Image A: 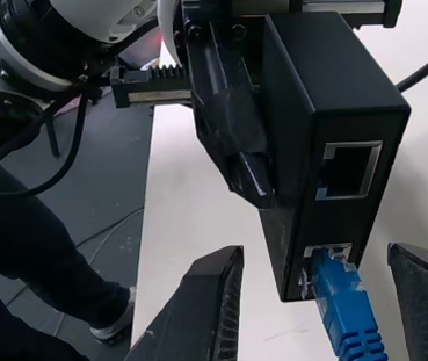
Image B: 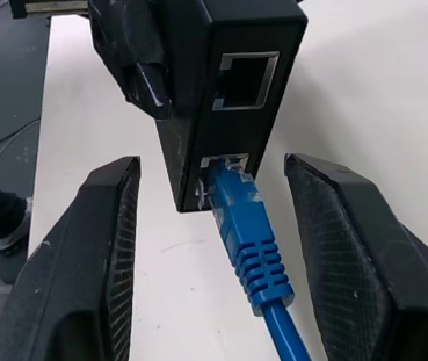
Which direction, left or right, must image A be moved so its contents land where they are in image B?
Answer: left
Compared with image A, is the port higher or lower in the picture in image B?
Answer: higher
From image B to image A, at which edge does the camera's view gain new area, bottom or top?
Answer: top
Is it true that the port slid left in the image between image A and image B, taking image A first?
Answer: yes
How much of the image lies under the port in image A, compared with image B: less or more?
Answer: less
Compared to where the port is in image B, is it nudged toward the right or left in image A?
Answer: right
